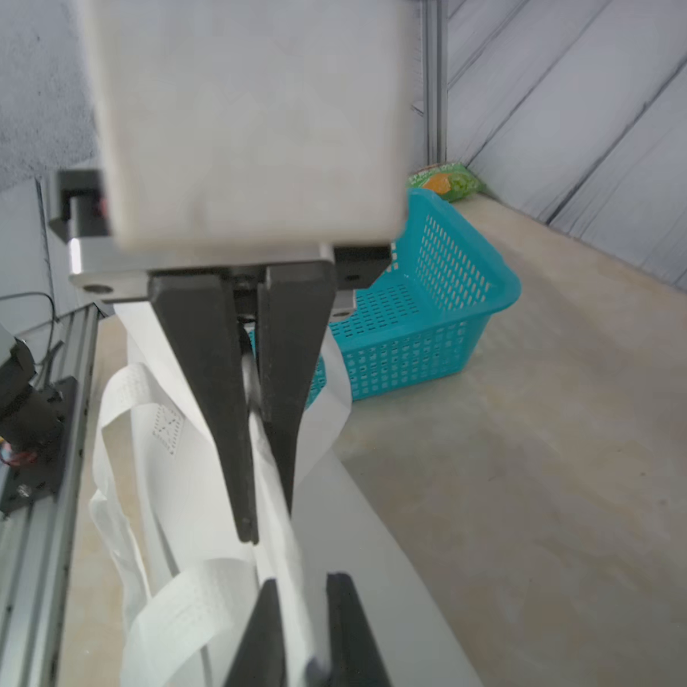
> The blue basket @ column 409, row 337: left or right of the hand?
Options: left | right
right
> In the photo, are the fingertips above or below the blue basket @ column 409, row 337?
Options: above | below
below
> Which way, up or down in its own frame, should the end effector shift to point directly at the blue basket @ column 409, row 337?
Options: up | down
down
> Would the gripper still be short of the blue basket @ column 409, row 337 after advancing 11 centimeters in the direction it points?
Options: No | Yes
Yes
